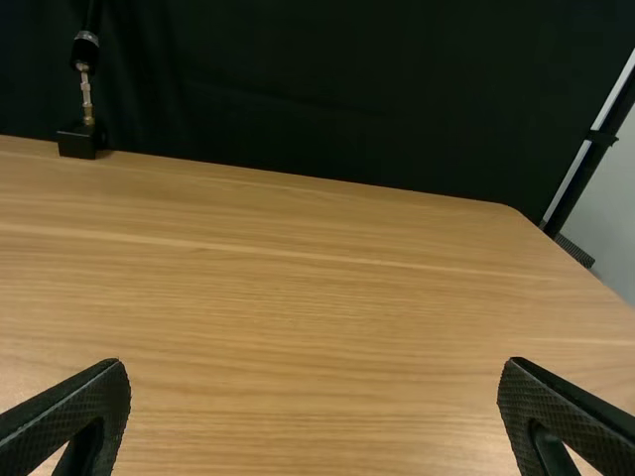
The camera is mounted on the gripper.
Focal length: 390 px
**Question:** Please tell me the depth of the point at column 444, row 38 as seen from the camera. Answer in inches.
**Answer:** 25.0

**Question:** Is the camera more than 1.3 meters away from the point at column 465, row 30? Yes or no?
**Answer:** No

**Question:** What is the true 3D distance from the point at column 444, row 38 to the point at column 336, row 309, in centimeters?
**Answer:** 52.6

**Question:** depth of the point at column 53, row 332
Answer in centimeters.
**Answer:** 27.8

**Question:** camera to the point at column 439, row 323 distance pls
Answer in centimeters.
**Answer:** 36.9

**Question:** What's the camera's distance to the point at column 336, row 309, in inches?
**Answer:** 14.2

